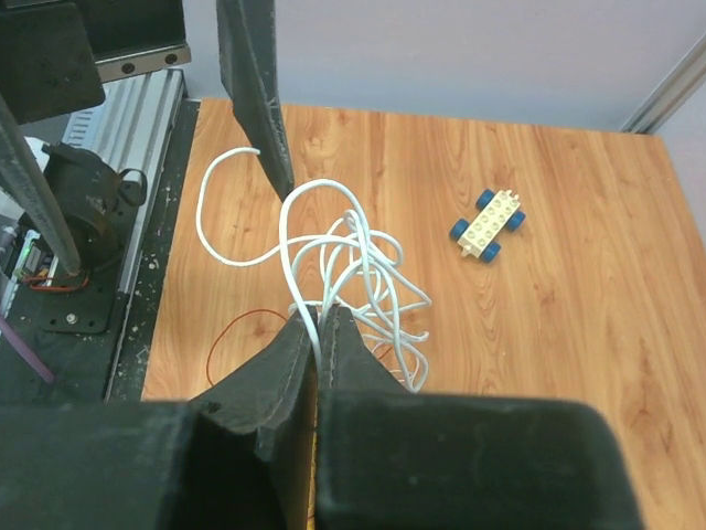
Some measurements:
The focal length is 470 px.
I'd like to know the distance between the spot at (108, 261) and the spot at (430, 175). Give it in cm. 42.3 cm
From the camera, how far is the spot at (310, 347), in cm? 10.8 cm
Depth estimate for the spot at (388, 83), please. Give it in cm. 70.8 cm
